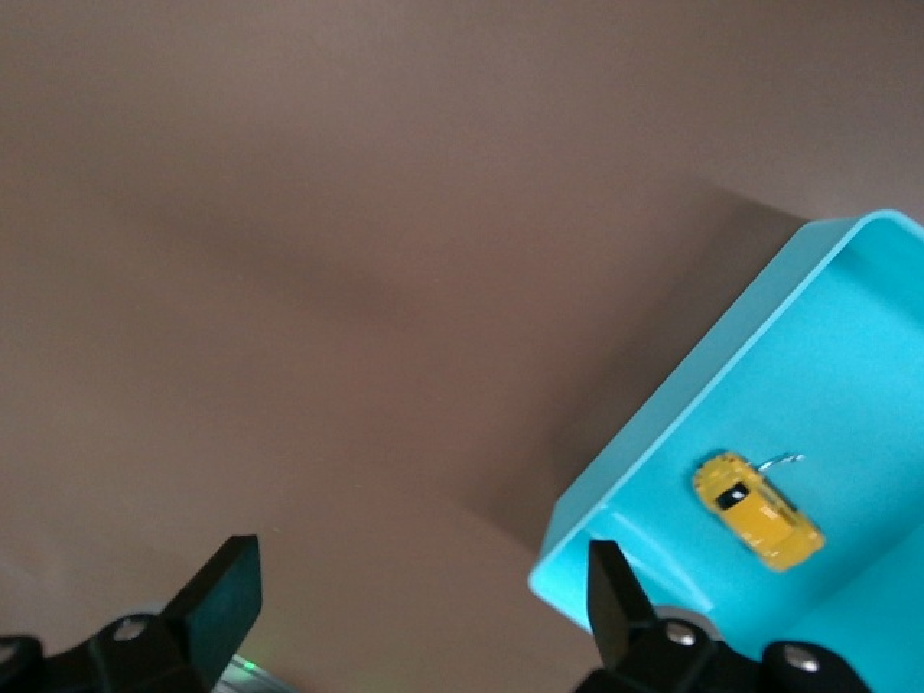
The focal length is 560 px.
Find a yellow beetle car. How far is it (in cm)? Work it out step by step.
Position in the image: (732, 490)
Opposite edges: (727, 451), (788, 568)
Size in pixels = sqrt((788 - 727)**2 + (568 - 451)**2) = 132 px
Real size ~ 9.9 cm
Distance = focal length * real size / size in pixels = 560 * 9.9 / 132 = 42.0 cm
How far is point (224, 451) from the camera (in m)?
0.55
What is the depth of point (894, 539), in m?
0.43
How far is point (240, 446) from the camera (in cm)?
54.2
